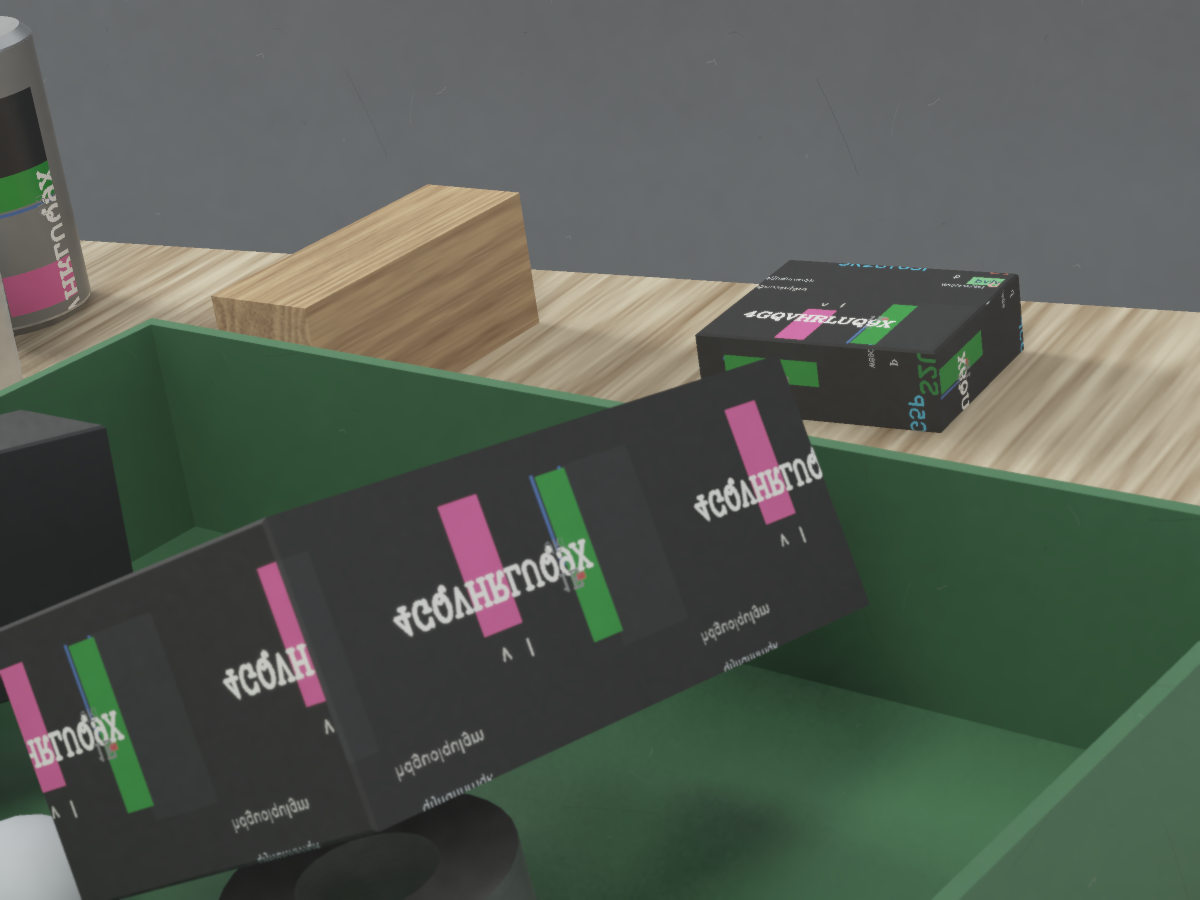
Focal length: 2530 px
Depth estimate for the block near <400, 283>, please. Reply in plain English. Estimated at 90.9 cm.
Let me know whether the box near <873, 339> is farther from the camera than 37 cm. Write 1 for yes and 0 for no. 1
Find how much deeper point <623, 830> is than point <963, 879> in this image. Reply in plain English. Point <623, 830> sits 16.6 cm further back.
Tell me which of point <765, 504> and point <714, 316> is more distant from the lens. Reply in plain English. Point <714, 316> is further away.
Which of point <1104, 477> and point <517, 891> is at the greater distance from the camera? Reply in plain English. Point <1104, 477> is more distant.
